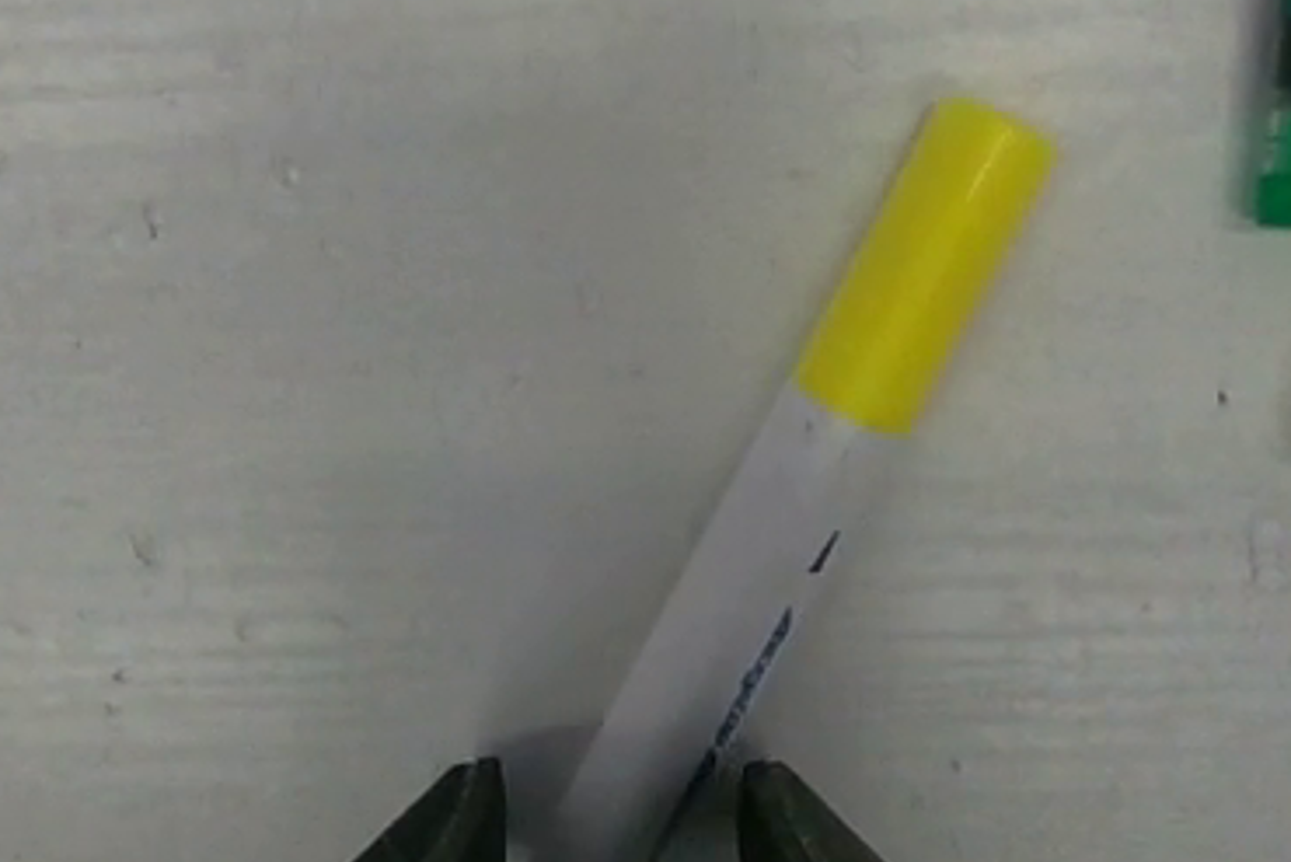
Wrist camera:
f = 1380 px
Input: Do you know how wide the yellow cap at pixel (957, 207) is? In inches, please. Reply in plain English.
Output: A gripper closing on the yellow cap at pixel (957, 207) needs an opening of about 0.5 inches.
